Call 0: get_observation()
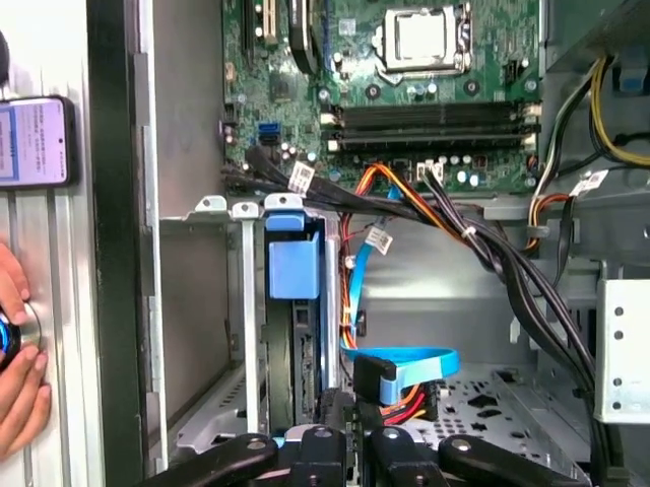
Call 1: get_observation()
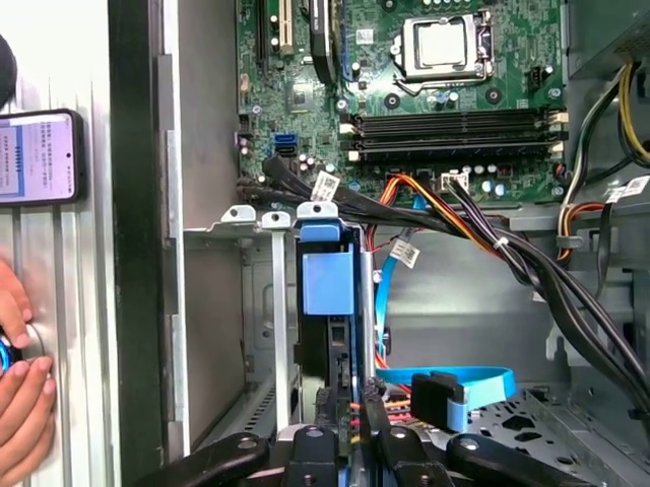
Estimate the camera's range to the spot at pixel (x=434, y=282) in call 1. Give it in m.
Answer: Roughly 0.319 m.
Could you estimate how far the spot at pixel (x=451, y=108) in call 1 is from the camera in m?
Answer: 0.299 m, roughly.
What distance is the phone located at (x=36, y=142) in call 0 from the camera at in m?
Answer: The phone located at (x=36, y=142) in call 0 sits about 0.348 m away.
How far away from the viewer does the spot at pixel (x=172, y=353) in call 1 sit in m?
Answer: Its depth is about 0.165 m.
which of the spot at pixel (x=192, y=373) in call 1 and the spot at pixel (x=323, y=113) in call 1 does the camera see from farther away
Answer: The spot at pixel (x=323, y=113) in call 1, I'd say.
